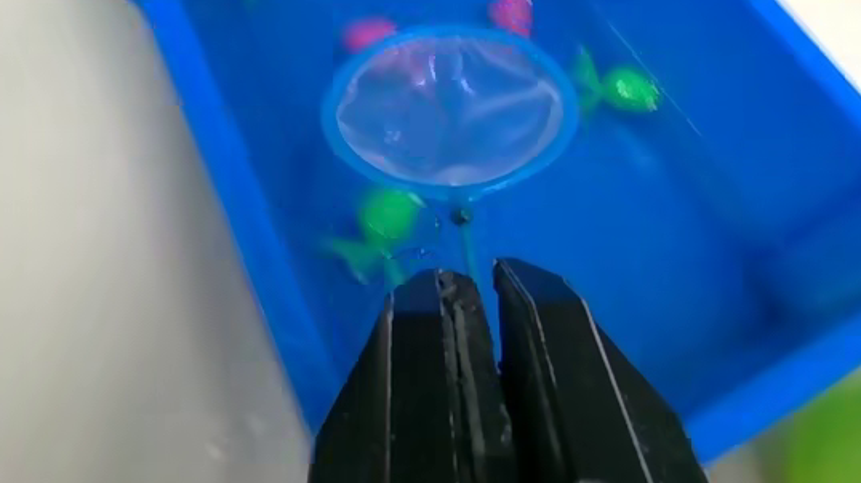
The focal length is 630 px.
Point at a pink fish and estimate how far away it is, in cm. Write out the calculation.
Pixel: (511, 5)
Edges: (488, 11), (532, 11)
Size in pixels = 532 − 488 = 44 px
True size ≈ 1.9 cm
Distance from the camera = focal length × true size ÷ size in pixels = 630 × 1.9 ÷ 44 = 27.2 cm
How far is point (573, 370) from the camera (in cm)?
6.6
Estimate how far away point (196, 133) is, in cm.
15.2
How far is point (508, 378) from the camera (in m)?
0.072
